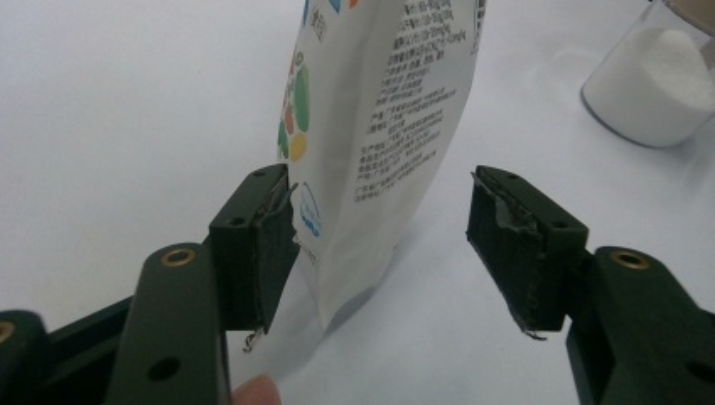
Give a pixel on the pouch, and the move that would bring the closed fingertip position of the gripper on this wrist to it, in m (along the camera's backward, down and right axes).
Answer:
[397, 108], offset (0.005, -0.022, 0.006)

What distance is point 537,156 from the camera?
0.230 m

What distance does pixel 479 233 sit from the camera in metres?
0.103

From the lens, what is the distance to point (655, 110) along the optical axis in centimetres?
23.9

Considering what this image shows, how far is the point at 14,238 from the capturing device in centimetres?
13.8

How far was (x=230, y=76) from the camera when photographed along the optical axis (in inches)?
8.58

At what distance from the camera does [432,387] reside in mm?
136

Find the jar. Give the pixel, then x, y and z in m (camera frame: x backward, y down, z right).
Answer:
(650, 83), at (-0.233, -0.076, 0.188)

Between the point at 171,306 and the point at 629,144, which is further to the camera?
the point at 629,144

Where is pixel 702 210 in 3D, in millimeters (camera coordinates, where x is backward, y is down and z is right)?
(-231, 5, 219)

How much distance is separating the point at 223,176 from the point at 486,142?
15.6 cm

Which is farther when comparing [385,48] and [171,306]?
[385,48]

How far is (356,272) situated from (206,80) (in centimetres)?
15.0

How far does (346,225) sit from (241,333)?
0.063 metres

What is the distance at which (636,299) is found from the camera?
2.42 inches

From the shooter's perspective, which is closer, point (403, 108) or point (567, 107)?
point (403, 108)

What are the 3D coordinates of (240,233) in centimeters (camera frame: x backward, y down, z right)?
(-7.4, 0.6, -2.4)

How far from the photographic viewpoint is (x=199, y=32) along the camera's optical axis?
238 millimetres

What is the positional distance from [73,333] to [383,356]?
0.102 m
